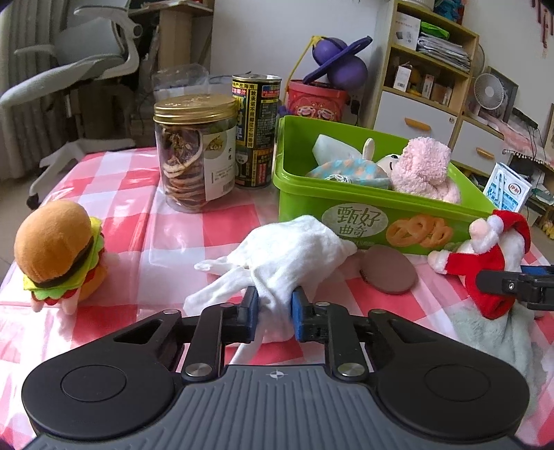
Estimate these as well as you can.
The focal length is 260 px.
the blue patterned cloth at (346,171) ↔ the counter at (215,228) distance = 5.4 in
the spot at (190,55) range from camera = 43.3 in
the gold-lidded jar at (196,152) depth (from camera) = 8.6 in
the green tub at (377,222)–the spot at (312,317) distance = 5.5 in
depth at the counter at (215,228) = 9.4 in
